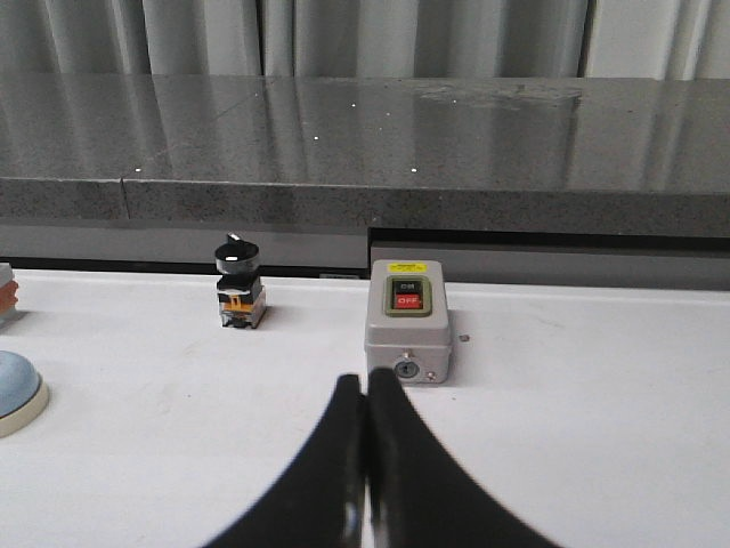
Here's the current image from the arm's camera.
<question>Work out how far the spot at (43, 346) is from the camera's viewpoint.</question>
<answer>0.445 m.</answer>
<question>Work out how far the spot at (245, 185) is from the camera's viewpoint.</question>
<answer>0.499 m.</answer>
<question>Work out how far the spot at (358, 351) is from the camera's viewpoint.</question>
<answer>0.437 m.</answer>
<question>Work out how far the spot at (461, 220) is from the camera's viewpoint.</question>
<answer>0.495 m.</answer>
